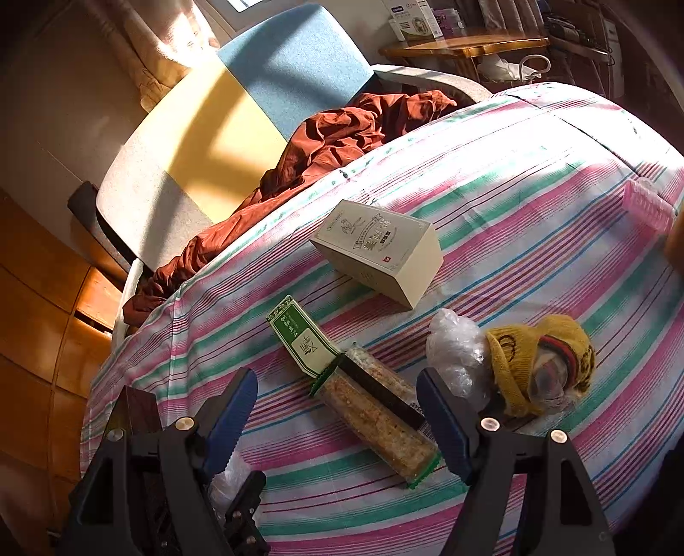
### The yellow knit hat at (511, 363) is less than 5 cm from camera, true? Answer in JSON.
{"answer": false}

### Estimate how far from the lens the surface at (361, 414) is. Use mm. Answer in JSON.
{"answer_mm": 166}

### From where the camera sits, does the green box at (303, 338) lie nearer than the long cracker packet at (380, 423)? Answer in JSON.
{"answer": false}

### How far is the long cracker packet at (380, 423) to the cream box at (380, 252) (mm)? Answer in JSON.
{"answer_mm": 117}

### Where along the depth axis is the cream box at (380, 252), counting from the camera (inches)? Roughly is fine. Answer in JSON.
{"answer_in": 7}

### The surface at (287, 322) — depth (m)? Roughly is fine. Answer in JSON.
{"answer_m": 0.22}

